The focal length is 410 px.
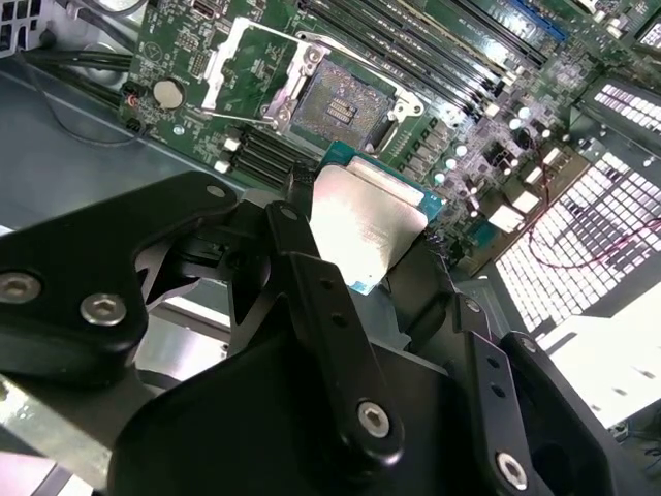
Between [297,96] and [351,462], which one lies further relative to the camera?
[297,96]

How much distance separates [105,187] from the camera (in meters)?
0.253

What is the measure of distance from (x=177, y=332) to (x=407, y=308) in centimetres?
30.7

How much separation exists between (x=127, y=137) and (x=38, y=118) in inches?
2.14

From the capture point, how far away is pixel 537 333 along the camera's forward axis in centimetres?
26.1

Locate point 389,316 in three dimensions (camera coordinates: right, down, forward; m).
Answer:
(0.046, 0.053, 0.309)

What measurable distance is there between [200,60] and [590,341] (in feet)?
0.987

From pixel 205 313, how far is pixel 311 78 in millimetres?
173

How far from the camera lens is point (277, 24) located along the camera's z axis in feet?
0.873

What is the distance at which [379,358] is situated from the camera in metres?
0.085

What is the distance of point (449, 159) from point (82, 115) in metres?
0.271

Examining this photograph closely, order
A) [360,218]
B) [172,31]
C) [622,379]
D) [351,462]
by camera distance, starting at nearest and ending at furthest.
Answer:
[351,462], [360,218], [172,31], [622,379]

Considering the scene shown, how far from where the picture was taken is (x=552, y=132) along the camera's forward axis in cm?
30.1

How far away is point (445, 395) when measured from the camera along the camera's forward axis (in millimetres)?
84

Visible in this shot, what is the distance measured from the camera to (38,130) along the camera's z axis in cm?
25.9

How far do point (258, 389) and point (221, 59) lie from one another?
21.4 centimetres

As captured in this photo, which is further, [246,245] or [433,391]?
[246,245]

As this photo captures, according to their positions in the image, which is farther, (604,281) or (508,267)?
(508,267)

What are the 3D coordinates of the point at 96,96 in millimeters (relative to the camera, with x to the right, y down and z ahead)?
(-176, -113, 308)

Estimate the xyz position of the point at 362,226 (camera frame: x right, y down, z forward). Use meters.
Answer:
(0.012, -0.007, 0.147)

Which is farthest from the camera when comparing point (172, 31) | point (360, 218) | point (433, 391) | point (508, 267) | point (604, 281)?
point (508, 267)

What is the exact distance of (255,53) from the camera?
276mm

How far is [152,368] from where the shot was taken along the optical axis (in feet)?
1.175
